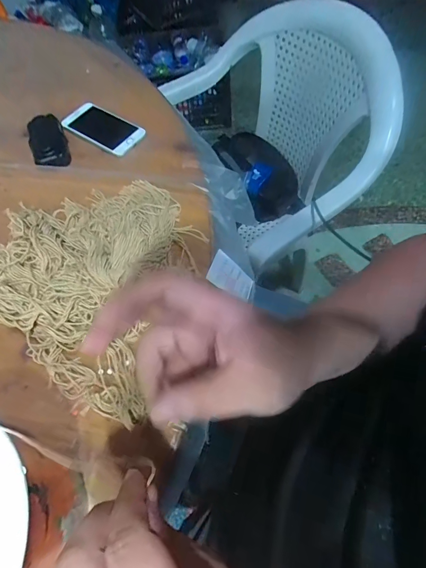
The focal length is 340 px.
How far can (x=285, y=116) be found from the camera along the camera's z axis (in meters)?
0.834

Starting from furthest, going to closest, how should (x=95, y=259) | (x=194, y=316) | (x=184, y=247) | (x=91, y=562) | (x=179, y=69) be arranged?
(x=179, y=69) > (x=184, y=247) > (x=95, y=259) > (x=194, y=316) > (x=91, y=562)

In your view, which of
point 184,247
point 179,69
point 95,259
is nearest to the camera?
point 95,259

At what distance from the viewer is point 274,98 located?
0.820 metres

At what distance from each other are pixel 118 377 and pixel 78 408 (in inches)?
1.93

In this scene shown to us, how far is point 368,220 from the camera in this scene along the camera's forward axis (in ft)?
4.487

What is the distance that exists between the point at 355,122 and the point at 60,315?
28.01 inches

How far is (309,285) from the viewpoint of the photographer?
4.021ft

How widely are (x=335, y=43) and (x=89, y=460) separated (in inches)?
30.87

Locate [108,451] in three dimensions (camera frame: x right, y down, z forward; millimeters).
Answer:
(-101, 161, 330)

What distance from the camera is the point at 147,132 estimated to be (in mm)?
526

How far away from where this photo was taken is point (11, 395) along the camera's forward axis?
1.169ft

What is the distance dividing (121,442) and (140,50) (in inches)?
55.18

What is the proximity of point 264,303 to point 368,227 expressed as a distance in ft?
3.001

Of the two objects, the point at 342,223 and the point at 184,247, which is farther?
the point at 342,223

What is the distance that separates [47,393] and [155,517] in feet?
0.698

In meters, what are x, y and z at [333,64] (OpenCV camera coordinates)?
(0.241, -0.441, 0.688)

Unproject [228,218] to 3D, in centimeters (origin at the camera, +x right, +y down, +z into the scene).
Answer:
(2.1, -9.1, 47.5)

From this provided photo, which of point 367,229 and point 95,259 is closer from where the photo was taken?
point 95,259

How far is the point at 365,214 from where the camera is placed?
137.3cm

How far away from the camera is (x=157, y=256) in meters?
0.407

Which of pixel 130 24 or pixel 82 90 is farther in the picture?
pixel 130 24

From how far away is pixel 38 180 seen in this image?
0.485m
